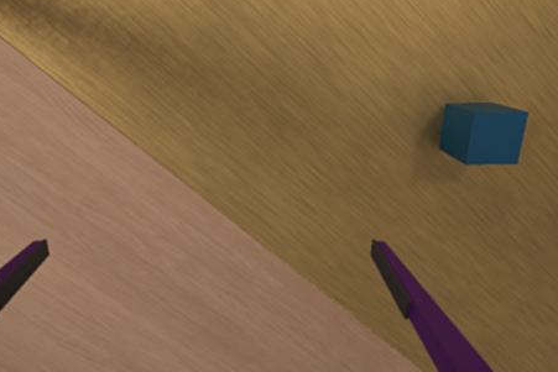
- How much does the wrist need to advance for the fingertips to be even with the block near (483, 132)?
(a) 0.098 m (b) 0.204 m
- b
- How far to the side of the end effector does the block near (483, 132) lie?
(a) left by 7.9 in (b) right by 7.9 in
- b
